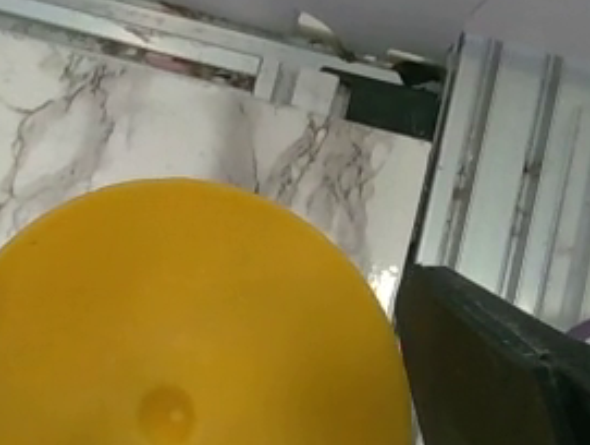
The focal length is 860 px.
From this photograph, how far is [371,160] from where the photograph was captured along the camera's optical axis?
411 mm

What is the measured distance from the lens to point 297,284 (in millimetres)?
135

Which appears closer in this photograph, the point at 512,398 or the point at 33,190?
the point at 512,398

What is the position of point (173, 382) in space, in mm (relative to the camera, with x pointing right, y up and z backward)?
(-19, -24, -129)

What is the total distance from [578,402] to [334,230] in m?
0.314

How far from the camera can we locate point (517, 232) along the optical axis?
1.361 ft

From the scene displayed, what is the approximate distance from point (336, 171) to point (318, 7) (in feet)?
0.270

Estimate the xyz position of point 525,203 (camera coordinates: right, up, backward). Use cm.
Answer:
(10.7, 0.9, -41.7)

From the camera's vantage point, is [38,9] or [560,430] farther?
[38,9]

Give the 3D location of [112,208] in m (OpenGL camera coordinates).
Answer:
(-0.029, 0.002, -0.133)

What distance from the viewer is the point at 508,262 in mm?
413

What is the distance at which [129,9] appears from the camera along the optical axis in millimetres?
436

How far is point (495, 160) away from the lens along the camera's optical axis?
1.371 feet

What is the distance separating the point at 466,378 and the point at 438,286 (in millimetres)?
19

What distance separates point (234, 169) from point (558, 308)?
0.162m

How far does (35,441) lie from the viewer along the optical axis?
0.416 feet

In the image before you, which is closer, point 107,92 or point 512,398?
point 512,398

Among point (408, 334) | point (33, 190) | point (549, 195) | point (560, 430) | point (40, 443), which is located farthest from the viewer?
point (549, 195)

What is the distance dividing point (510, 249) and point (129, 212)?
307 mm

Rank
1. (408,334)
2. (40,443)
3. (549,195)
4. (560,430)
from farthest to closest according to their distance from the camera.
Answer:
(549,195), (408,334), (40,443), (560,430)

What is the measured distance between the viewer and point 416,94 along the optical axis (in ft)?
1.454

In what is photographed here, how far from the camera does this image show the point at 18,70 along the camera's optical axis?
1.301 ft

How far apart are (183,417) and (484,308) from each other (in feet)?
0.152
